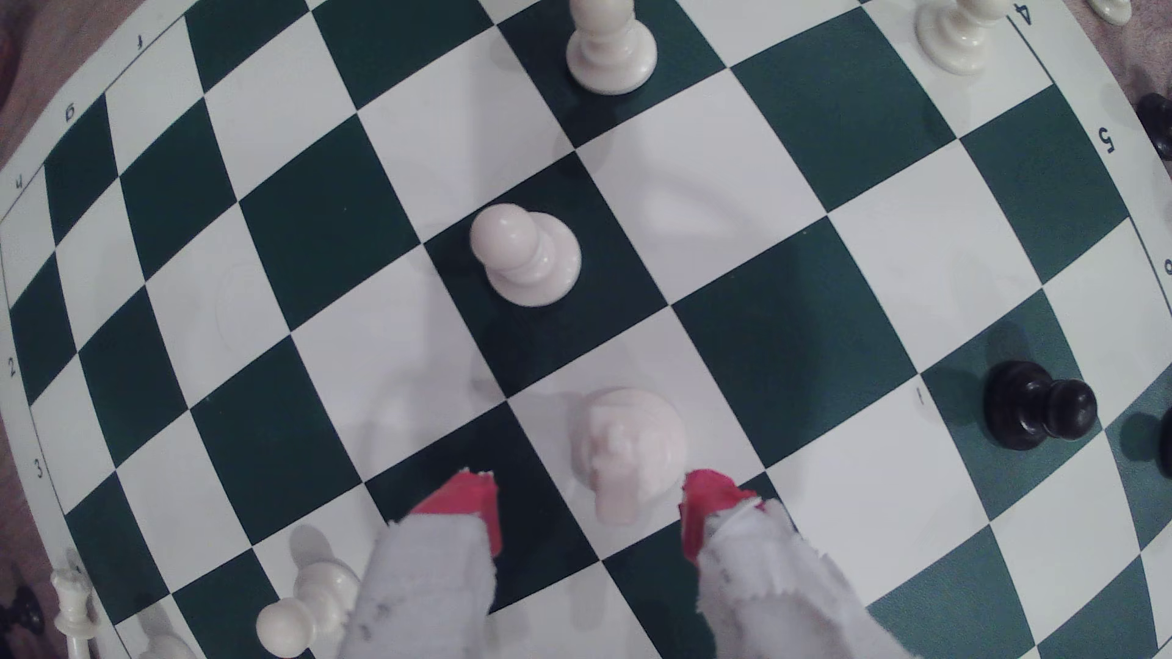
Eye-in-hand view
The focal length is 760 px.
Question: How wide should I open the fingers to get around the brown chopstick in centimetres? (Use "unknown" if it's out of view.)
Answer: unknown

